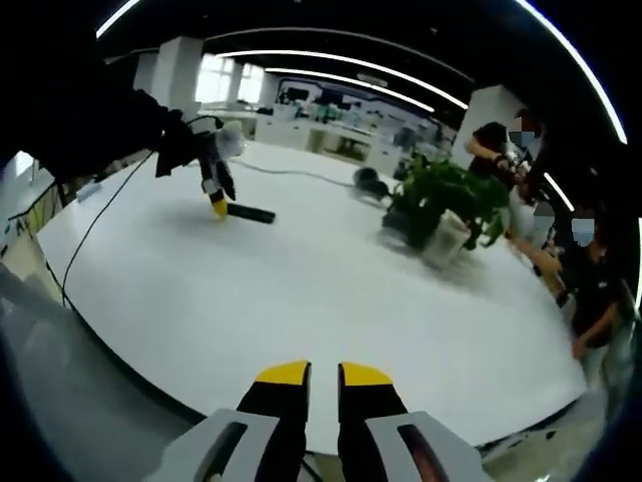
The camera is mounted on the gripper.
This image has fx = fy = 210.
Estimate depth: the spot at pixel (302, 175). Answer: 29.0 in
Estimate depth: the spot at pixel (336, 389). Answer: 8.9 in
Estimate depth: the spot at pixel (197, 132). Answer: 11.9 in
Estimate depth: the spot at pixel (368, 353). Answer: 10.9 in
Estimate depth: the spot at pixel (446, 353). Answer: 11.6 in
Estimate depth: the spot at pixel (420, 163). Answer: 20.5 in
